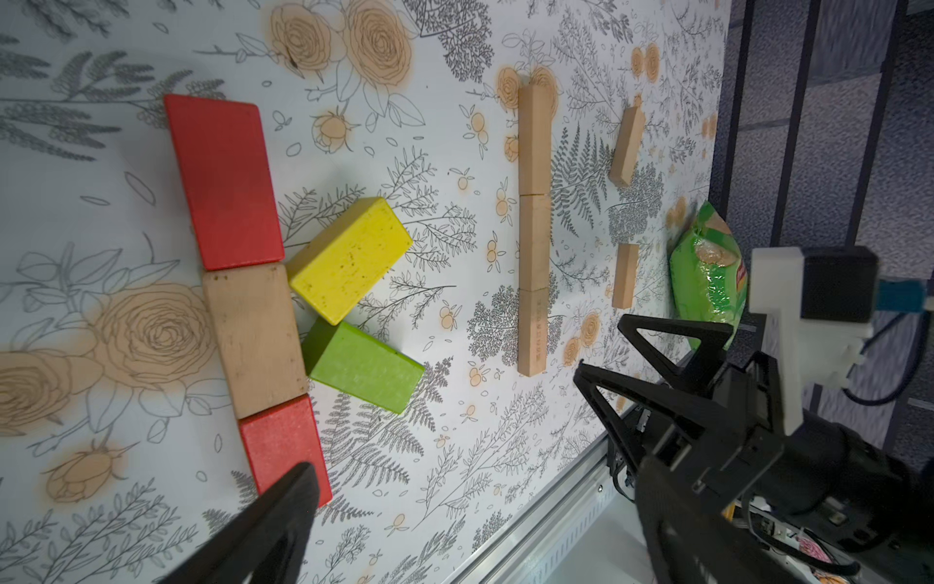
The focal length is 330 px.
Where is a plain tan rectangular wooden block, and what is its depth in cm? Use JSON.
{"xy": [248, 297], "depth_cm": 13.4}
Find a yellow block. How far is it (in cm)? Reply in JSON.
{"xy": [351, 254], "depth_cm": 15.9}
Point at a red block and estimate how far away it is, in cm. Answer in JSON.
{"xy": [215, 128], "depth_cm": 12.1}
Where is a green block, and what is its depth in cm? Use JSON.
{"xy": [348, 359], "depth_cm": 16.5}
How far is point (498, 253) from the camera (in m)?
0.27
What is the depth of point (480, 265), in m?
0.26
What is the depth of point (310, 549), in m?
0.20
